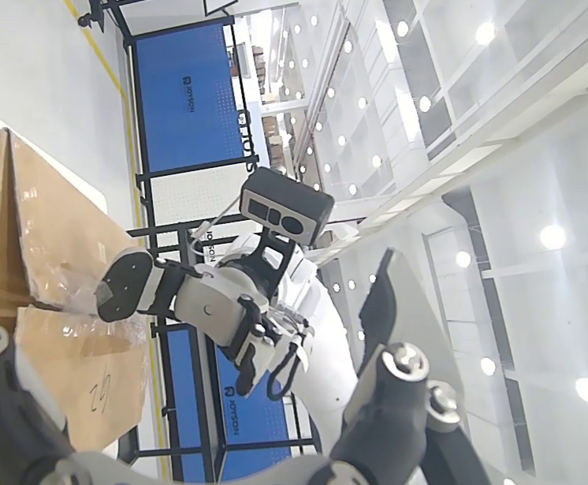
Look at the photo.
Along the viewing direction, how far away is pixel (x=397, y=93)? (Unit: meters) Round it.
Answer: ~5.14 meters
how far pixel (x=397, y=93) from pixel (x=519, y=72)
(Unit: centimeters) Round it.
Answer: ~128 centimeters
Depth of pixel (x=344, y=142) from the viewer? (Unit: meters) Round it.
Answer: ~5.93 meters
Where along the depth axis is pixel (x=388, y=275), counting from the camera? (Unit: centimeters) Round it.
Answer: ~12 centimeters
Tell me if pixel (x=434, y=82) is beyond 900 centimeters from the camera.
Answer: no
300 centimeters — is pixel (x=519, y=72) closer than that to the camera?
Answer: no
